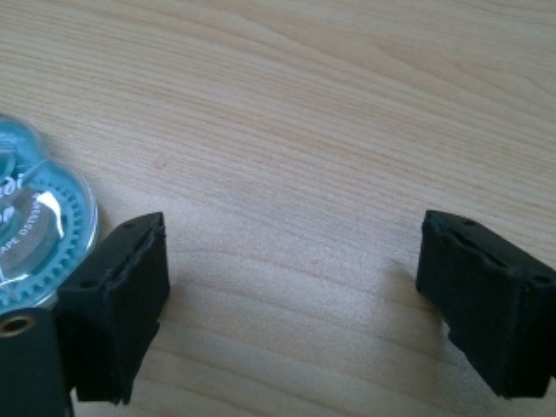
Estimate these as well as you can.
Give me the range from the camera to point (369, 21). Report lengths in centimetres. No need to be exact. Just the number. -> 17
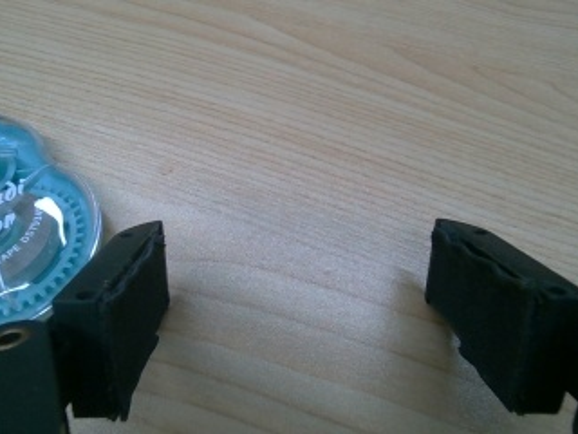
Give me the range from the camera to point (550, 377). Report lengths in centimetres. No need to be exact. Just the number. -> 7
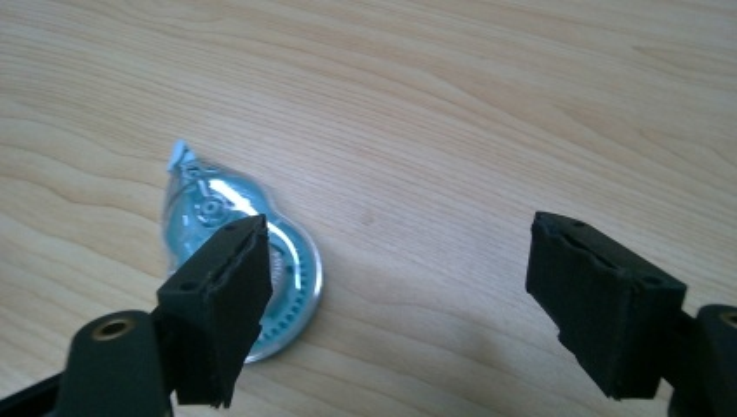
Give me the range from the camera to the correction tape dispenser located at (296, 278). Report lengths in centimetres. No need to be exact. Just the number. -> 13
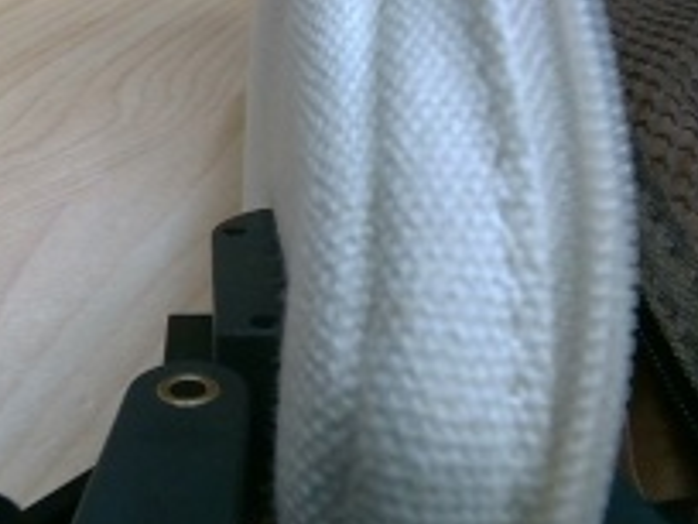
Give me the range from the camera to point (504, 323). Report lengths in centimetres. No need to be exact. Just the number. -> 6
